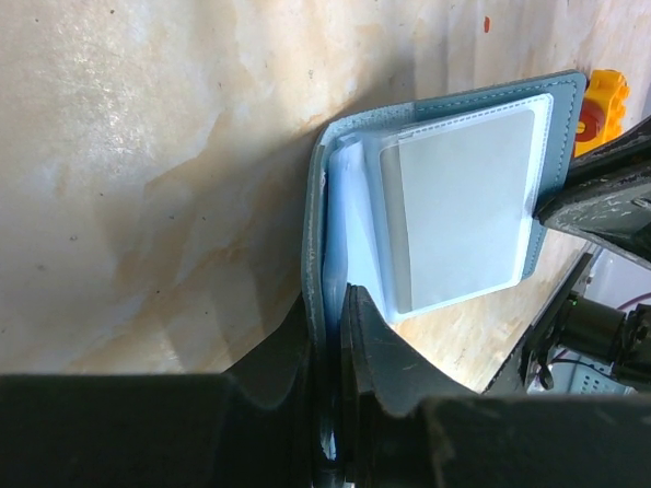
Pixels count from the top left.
<question>Straight-line distance, the point at 339,41 to the point at 251,130? Give it in millimeters. Roughly is fine.</question>
<answer>42 millimetres.</answer>
<question>Distance of the point at 339,41 from the lens? Give it in millimeters. Roughly is fine.</question>
<answer>141 millimetres.</answer>
<question>Which is closest to the camera between the point at 485,349 and the point at 405,332?</question>
<answer>The point at 405,332.</answer>
<question>Find the depth of the point at 231,116. Give it in millimeters. Roughly is fine.</question>
<answer>120 millimetres.</answer>
<question>which is nearer, the point at 429,74 or the point at 69,83</question>
<answer>The point at 69,83.</answer>
